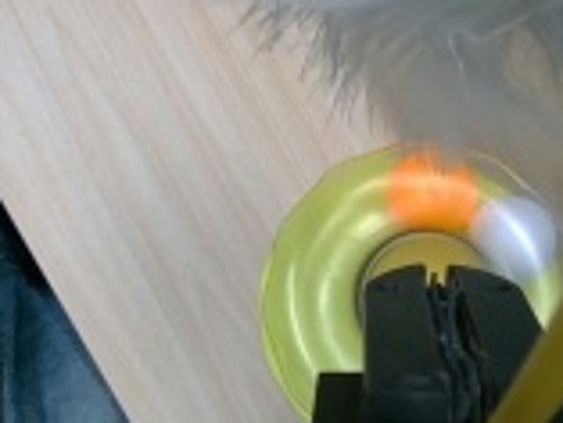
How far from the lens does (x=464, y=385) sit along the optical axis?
3.50 inches

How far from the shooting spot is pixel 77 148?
397mm

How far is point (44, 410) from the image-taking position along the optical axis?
17.16 inches

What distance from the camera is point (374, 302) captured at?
0.119 meters

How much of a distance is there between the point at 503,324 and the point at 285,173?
284mm

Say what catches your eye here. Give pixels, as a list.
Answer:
- yellow disc toy (328, 284)

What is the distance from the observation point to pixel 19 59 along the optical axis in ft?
1.320

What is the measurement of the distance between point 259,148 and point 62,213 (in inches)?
4.01

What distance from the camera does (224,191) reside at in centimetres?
38.7

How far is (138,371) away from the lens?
0.388 meters

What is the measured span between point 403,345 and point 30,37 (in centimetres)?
35.2

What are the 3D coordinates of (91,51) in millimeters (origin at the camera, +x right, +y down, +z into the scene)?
(-90, -76, 398)

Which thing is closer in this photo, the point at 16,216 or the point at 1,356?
the point at 16,216

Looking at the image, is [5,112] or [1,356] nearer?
[5,112]

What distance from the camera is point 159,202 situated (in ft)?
1.281

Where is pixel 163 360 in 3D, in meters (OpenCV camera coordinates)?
(-0.057, 0.074, 0.386)

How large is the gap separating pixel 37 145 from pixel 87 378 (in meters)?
0.125
